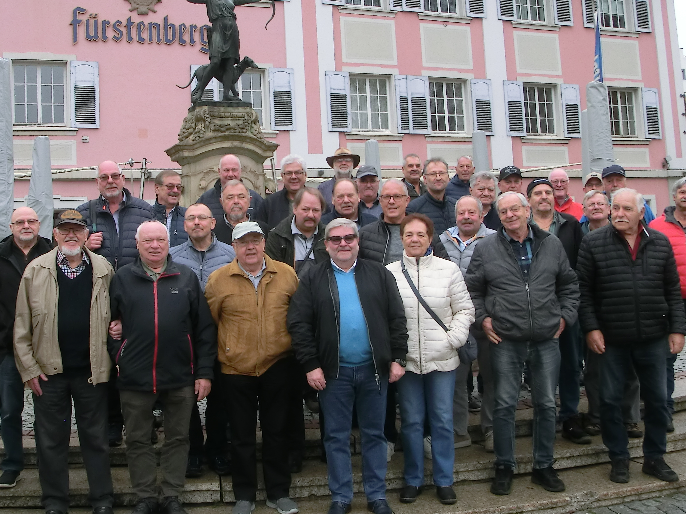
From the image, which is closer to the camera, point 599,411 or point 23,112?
point 599,411

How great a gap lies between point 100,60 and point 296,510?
13648 millimetres

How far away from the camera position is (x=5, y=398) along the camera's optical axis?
4981 mm

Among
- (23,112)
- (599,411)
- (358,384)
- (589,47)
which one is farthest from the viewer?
(589,47)

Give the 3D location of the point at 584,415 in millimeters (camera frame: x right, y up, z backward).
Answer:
(1771, -1158, -6055)

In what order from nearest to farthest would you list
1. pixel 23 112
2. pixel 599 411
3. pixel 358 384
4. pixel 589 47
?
pixel 358 384 → pixel 599 411 → pixel 23 112 → pixel 589 47

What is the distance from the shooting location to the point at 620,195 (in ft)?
17.0

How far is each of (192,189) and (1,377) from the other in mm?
5045

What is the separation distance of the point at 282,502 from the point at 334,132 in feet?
46.0

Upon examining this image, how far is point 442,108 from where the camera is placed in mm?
19541

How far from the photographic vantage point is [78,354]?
452cm

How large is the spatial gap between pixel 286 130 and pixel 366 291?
1342 centimetres

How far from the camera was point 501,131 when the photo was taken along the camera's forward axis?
19877mm

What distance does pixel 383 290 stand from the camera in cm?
471

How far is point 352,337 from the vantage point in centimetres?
461

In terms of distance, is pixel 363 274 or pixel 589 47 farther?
pixel 589 47

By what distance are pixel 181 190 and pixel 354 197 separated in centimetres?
199

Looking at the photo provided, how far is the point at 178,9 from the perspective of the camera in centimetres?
1681

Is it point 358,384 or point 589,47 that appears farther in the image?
point 589,47

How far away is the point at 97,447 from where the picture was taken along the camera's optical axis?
458 centimetres

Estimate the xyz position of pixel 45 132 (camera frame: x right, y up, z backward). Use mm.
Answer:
(-6207, 2600, -15624)

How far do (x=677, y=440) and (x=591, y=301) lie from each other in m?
1.38

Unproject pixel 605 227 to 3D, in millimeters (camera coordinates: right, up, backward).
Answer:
(1753, 208, -5387)
